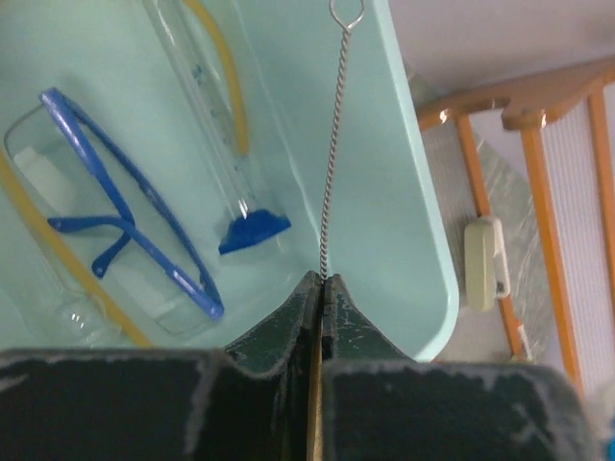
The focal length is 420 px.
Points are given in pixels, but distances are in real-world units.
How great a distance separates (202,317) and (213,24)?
0.198 meters

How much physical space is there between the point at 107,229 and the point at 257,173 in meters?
0.105

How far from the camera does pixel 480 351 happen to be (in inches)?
20.41

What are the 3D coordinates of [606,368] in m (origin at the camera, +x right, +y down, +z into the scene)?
(0.317, 0.146, 0.410)

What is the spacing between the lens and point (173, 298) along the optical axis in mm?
288

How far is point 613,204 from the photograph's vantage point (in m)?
0.374

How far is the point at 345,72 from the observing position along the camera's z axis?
0.221 m

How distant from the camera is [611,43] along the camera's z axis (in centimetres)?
31.4

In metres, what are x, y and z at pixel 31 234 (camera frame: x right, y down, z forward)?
(-0.153, 0.002, 0.243)

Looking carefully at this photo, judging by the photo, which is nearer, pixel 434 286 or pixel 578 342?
pixel 434 286

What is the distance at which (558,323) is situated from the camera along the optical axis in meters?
0.325

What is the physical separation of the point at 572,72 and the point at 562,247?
0.476 ft

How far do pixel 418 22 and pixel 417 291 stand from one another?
0.254 m

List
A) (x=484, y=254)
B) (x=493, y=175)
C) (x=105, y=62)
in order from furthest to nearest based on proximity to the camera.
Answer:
1. (x=493, y=175)
2. (x=484, y=254)
3. (x=105, y=62)

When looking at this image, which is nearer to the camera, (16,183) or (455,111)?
(16,183)

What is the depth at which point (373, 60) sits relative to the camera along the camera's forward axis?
0.208m

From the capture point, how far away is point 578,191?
0.336 meters
